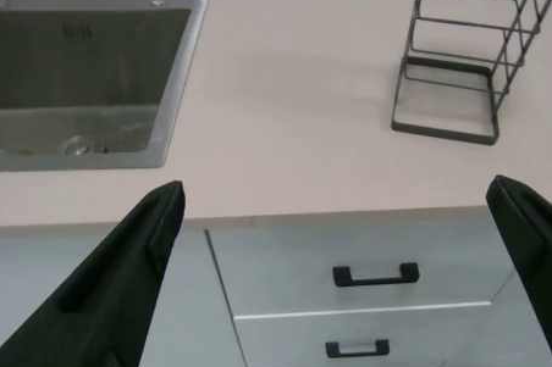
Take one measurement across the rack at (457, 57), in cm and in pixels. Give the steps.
Actual span ≈ 14.8 cm
Opposite edges: (406, 47), (516, 69)
Apparent span = √((516 - 406)² + (69 - 47)²) = 112 px
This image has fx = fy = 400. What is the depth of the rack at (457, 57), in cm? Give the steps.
Distance from the camera = focal length × actual span / apparent span = 400 × 14.8 / 112 = 52.9 cm
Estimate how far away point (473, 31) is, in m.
0.600
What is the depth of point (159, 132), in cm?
41.6
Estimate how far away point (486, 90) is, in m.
0.475
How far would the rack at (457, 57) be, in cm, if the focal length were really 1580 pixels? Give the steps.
Distance from the camera = focal length × actual span / apparent span = 1580 × 14.8 / 112 = 208.8 cm
